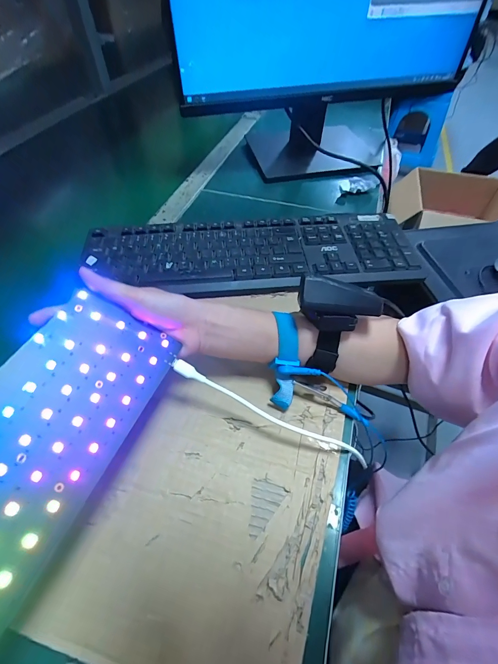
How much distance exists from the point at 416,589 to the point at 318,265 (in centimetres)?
32.9

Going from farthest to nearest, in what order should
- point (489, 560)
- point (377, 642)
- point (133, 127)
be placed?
point (133, 127) → point (377, 642) → point (489, 560)

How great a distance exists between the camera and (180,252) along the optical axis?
41.7cm

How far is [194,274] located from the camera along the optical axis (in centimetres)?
39.1

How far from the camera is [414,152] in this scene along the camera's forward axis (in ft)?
6.699

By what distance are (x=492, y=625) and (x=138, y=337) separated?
0.964 ft

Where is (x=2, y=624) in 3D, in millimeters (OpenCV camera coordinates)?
(-130, 155, 167)

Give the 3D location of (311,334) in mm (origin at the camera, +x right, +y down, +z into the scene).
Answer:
(58, 3, 289)

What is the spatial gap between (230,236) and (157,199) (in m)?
0.842

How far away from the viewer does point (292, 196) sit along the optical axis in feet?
1.758

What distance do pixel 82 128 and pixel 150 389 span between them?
976 millimetres

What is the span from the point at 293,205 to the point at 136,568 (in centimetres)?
50.7

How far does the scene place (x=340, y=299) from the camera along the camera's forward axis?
0.884 feet

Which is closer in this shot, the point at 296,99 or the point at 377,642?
the point at 377,642

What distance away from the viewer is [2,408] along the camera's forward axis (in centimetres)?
20.5

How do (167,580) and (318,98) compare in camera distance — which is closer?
(167,580)

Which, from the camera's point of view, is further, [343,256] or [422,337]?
[343,256]

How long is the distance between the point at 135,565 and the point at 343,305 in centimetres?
25.4

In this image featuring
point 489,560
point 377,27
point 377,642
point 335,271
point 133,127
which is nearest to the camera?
point 489,560

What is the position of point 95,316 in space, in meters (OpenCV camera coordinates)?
(-0.125, -0.013, 0.257)

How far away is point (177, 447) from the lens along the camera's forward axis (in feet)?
0.915

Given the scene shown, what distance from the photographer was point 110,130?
89.8 centimetres

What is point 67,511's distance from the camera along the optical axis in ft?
0.649
